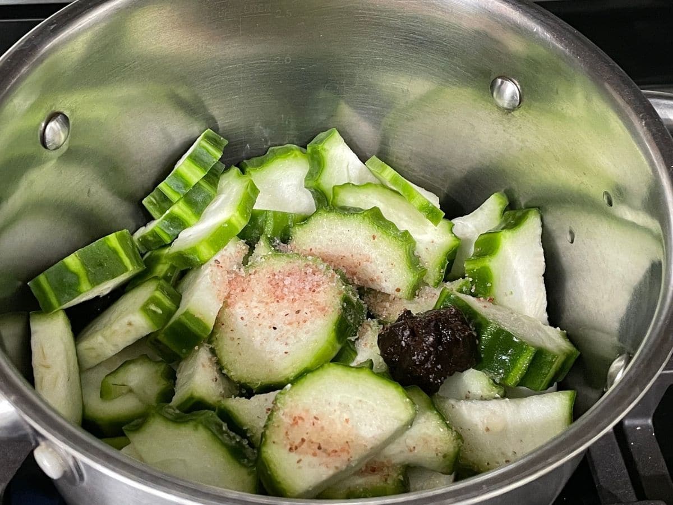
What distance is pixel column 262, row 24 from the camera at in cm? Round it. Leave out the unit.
40
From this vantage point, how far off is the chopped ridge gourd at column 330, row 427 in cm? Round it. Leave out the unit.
32
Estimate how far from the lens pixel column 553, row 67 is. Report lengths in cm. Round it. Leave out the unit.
37
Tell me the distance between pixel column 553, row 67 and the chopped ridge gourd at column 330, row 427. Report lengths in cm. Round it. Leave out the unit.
14
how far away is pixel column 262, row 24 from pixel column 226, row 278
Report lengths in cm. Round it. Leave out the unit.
9
